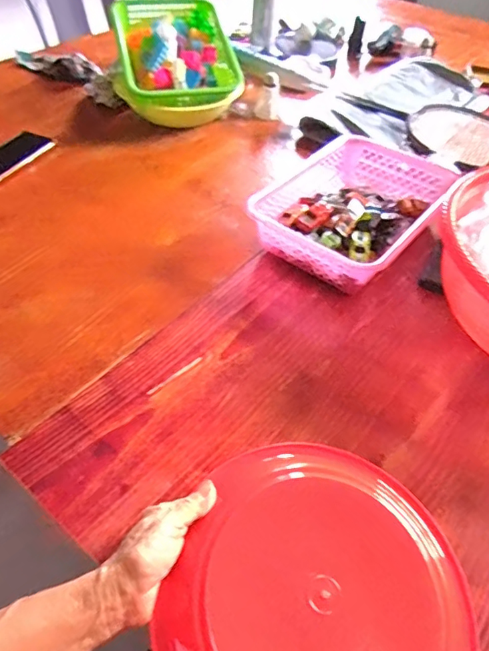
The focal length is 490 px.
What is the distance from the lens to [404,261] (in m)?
0.719

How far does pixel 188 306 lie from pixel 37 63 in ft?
2.938

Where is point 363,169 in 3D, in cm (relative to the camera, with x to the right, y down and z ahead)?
(20.3, -26.9, 83.5)

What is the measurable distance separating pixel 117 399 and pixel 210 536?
0.688 ft

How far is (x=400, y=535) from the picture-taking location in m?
0.416

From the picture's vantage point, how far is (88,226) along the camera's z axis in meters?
0.758

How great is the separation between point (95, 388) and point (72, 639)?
26.2cm

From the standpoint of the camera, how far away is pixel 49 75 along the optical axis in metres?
1.120

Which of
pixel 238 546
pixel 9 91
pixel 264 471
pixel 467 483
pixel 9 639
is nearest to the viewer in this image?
pixel 9 639

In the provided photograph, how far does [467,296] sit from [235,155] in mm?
525

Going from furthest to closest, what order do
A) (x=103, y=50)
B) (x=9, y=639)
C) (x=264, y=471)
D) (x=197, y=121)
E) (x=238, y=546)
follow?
1. (x=103, y=50)
2. (x=197, y=121)
3. (x=264, y=471)
4. (x=238, y=546)
5. (x=9, y=639)

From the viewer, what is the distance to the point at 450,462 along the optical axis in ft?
1.659

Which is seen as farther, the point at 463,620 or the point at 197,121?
the point at 197,121

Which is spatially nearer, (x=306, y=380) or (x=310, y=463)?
(x=310, y=463)

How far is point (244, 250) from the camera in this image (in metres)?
0.728

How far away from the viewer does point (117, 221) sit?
30.10 inches

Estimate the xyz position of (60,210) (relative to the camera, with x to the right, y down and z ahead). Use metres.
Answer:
(-0.295, -0.185, 0.781)

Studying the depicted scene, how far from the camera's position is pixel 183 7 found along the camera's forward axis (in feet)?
3.393

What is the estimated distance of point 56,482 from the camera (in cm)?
47.8

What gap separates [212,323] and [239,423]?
15.1cm

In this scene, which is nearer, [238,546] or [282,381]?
[238,546]

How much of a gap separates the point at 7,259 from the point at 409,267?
57.8 centimetres

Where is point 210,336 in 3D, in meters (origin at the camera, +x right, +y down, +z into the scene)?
(-0.043, 0.014, 0.611)
